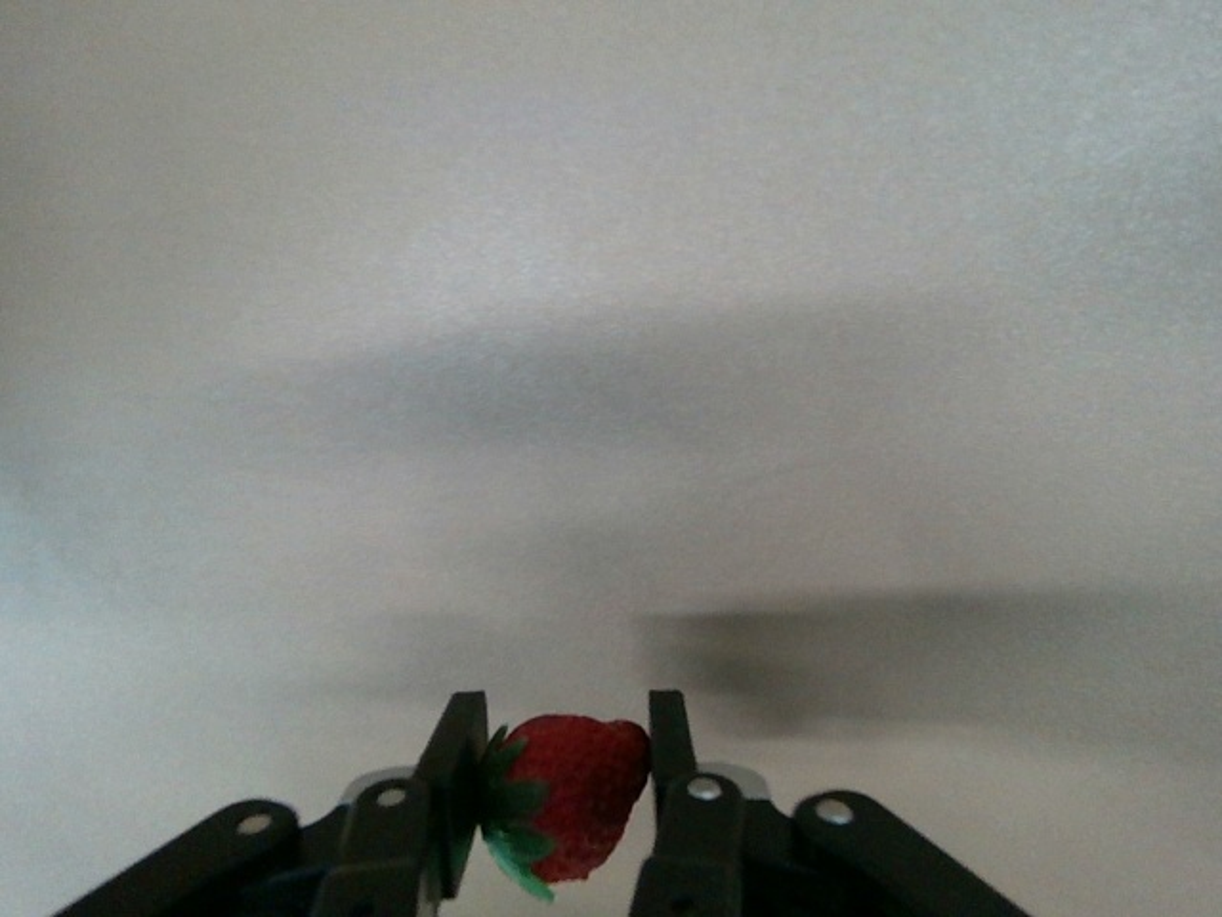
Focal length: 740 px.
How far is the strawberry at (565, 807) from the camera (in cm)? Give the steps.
Real size ≈ 2.8 cm
Edge pixels: (480, 803), (628, 810)
Apparent size = sqrt((628 - 480)^2 + (810 - 803)^2) = 148 px
Distance from the camera = focal length * real size / apparent size = 740 * 2.8 / 148 = 14.0 cm
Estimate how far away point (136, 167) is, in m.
0.210
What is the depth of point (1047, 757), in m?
0.162
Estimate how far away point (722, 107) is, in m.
0.154
